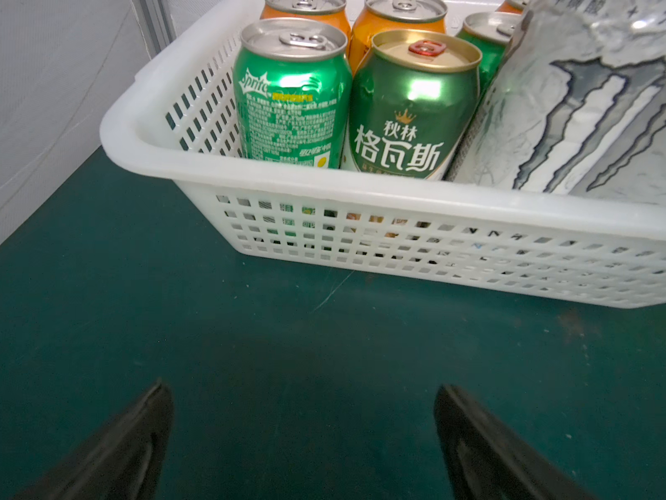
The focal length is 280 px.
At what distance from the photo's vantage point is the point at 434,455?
5.74 inches

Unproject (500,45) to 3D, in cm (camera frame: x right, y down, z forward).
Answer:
(9.3, -10.7, 16.4)

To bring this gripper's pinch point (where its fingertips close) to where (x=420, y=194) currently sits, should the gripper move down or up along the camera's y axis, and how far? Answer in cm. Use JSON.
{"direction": "up", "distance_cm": 6.7}

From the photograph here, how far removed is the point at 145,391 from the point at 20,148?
0.838ft

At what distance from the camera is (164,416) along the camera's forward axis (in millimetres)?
89

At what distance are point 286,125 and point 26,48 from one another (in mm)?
277

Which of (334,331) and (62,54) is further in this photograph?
(62,54)

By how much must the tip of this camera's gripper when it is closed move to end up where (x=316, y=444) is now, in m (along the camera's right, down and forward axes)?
(0.001, 0.043, 0.046)

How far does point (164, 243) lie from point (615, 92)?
252mm

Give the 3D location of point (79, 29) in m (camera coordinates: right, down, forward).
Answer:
(-0.263, -0.214, 0.257)

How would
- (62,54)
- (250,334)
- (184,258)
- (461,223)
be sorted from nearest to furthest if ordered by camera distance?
(461,223), (250,334), (184,258), (62,54)

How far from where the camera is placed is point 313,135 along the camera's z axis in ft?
0.494

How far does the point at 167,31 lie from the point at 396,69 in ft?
1.269

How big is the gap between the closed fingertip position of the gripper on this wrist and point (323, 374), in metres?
0.068

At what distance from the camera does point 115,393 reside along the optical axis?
0.142 metres

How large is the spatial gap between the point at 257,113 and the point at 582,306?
0.234 metres

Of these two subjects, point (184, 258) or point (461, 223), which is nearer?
point (461, 223)

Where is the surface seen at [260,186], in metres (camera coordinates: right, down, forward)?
(-0.029, -0.024, 0.107)

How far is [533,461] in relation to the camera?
6.7 centimetres

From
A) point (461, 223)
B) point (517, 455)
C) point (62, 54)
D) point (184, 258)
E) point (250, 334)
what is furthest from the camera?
point (62, 54)

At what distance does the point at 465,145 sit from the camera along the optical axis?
0.539 feet

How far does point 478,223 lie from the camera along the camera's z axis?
0.128 metres

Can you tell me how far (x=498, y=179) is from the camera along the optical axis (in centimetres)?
15.0

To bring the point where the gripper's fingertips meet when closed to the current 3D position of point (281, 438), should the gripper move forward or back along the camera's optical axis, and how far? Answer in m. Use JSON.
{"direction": "forward", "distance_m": 0.046}

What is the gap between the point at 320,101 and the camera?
140 millimetres

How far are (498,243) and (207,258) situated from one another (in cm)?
17.9
